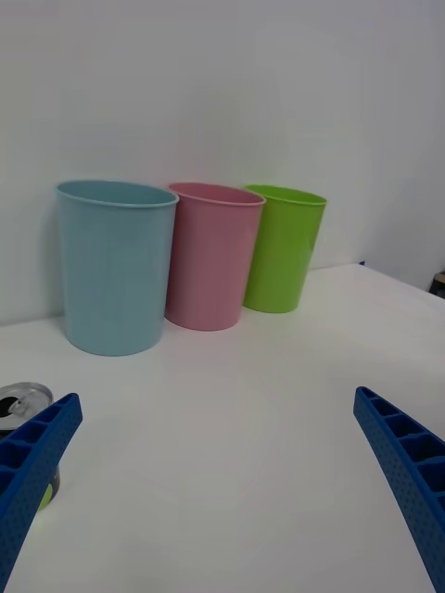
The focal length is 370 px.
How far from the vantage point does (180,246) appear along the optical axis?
1.864 feet

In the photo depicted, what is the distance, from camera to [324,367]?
570 millimetres

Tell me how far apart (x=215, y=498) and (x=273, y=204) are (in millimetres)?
465

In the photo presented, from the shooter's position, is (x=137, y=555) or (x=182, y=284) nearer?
(x=137, y=555)

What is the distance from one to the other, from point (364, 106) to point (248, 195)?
16.80 inches

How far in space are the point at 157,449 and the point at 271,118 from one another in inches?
24.38

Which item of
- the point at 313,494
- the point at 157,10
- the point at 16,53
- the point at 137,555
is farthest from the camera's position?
the point at 157,10

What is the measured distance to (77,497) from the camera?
0.326 meters

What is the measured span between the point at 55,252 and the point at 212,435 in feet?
1.207

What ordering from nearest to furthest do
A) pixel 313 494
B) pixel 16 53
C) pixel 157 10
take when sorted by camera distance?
1. pixel 313 494
2. pixel 16 53
3. pixel 157 10

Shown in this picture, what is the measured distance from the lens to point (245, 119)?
66.6 centimetres

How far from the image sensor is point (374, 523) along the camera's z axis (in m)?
0.335

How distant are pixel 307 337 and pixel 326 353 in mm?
54

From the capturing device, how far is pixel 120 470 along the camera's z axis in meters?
0.357

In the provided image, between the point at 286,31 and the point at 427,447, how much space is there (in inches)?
29.10

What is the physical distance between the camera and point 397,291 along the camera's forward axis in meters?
0.938

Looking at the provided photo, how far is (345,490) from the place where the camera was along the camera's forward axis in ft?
1.194

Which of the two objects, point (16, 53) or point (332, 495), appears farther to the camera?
point (16, 53)

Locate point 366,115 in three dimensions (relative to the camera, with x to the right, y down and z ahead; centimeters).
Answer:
(34.2, -43.1, 84.9)

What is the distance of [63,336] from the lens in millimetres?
555

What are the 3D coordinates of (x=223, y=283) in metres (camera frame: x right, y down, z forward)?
(0.004, -0.025, 0.593)

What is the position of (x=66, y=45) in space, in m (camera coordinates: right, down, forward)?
(-0.200, -0.327, 0.466)

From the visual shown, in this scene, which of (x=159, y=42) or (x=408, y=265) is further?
(x=408, y=265)
